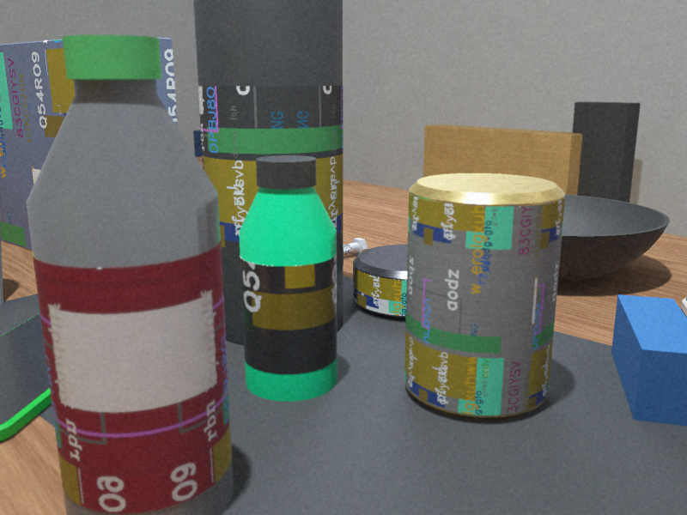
i need the depth for the can at (482, 293)
297 mm
Compared with the bolt at (355, 246), is the block at (652, 358) closer to the camera? True or false?
true
how far the can at (482, 293) from point (27, 262)
461 mm
So how far away from us is the bottle at (288, 284) in this picture?
320 mm
Tell me the depth offset from point (489, 482) to point (229, 313).
139 mm
